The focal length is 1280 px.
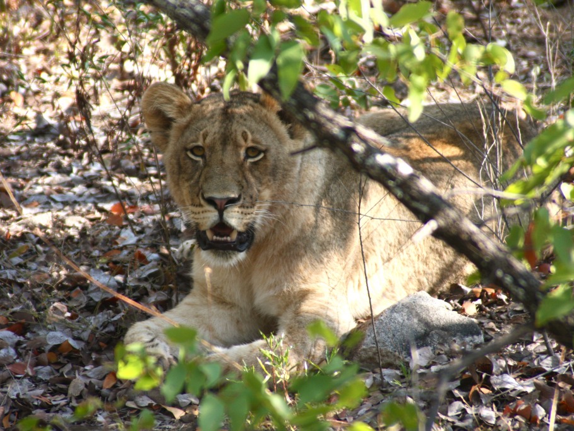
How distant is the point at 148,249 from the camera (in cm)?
1253

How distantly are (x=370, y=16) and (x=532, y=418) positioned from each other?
3.40 m

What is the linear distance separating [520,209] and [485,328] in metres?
3.61

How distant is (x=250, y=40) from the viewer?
436 cm

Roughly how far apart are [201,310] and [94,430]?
7.78 ft

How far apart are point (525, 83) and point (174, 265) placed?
20.4 feet

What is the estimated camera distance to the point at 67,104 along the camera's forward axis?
1749 cm

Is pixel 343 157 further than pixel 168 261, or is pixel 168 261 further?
pixel 168 261

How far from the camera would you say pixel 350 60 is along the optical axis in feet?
15.8

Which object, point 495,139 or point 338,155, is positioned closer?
point 338,155

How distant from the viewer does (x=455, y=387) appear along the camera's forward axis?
761 cm

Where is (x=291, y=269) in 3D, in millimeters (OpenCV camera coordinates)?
(32, 394, 9336)

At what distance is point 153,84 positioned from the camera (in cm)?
946

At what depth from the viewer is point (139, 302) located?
10949 mm

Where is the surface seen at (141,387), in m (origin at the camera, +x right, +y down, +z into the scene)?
(-0.48, 0.57, 4.25)

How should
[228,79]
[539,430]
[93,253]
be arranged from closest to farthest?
[228,79]
[539,430]
[93,253]

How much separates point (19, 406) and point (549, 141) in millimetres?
5611

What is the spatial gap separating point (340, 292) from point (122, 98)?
24.7ft

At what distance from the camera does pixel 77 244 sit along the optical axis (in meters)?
12.7

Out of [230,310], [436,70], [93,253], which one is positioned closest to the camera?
[436,70]

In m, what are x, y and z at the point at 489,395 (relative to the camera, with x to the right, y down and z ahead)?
(1.17, 1.04, 7.39)

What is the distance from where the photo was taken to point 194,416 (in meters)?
7.94

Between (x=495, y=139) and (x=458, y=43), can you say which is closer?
(x=458, y=43)
